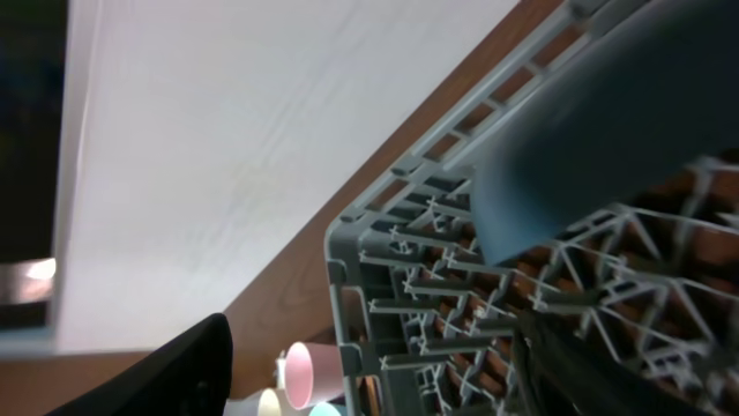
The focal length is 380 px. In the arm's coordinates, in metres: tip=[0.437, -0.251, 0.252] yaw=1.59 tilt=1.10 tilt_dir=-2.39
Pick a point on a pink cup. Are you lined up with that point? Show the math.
Pink cup: pixel (314, 377)
Spot straight below the gripper: (675, 331)
Error right in the picture ≈ -0.340 m
Error up in the picture ≈ -0.058 m
Picture right, in the arm's axes = (cos(yaw), sin(yaw)) = (cos(1.59), sin(1.59)) = (-0.019, 1.000)
Picture up, in the arm's axes = (-sin(yaw), cos(yaw)) = (-1.000, -0.019)
Move = error right × picture right + error up × picture up = -0.340 × (-0.019, 1.000) + (-0.058) × (-1.000, -0.019) = (0.064, -0.339) m
Target = tip + move = (0.437, -0.251) + (0.064, -0.339) = (0.501, -0.590) m
Distance to move = √(0.064² + (-0.339)²) = 0.345 m
Lined up (within 0.02 m)? 0.345 ≥ 0.02, so no
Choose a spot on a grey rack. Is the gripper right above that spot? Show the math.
Grey rack: pixel (407, 217)
Spot straight below the gripper: (675, 331)
Error right in the picture ≈ -0.228 m
Error up in the picture ≈ 0.121 m
Picture right, in the arm's axes = (cos(yaw), sin(yaw)) = (cos(1.59), sin(1.59)) = (-0.019, 1.000)
Picture up, in the arm's axes = (-sin(yaw), cos(yaw)) = (-1.000, -0.019)
Move = error right × picture right + error up × picture up = -0.228 × (-0.019, 1.000) + 0.121 × (-1.000, -0.019) = (-0.117, -0.230) m
Target = tip + move = (0.437, -0.251) + (-0.117, -0.230) = (0.320, -0.481) m
Distance to move = √((-0.117)² + (-0.230)²) = 0.258 m
Lined up (within 0.02 m)? 0.258 ≥ 0.02, so no
